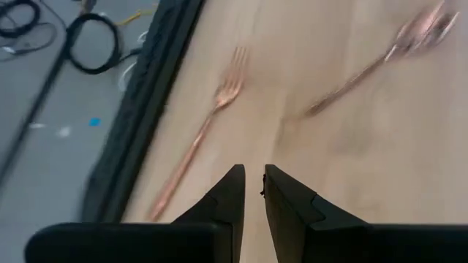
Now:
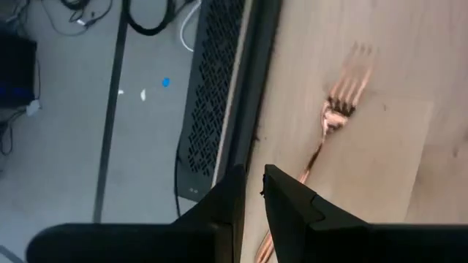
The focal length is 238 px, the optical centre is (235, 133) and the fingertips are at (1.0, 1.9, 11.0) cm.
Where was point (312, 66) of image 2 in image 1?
[211, 63]
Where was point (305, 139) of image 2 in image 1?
[197, 121]
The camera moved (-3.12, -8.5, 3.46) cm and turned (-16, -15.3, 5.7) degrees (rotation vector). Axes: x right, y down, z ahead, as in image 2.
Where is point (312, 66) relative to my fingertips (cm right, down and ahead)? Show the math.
Match in image 1: (211, 63)
Lens distortion: small
Corrected for the turn = (211, 63) rotated by (16, 15.3, -5.7) degrees = (265, -19)
Disparity in y = -19 − 66 = -85 px
Pixels from centre = -19 − 133 = -152 px
Depth = (focal length × move down − pixels from centre × move ahead) ÷ disparity = (238 × (-8.5) − (-152) × 3.46) ÷ (-85) = (-2023 − (-525.92)) ÷ (-85) = -1497.08 ÷ (-85) = 17.6 cm
Right of the camera = (x − centre x) × depth ÷ focal length = (312 − 235) × 17.6 ÷ 238 = 5.7 cm
Down from the camera = (y − centre y) × depth ÷ focal length = (66 − 133) × 17.6 ÷ 238 = -5.0 cm
From the fingertips = (right, down, depth) − fingertips = (5.7, -5.0, 17.6) − (1.0, 1.9, 11.0) = (4.7, -6.9, 6.6) cm
Between the fingers? no
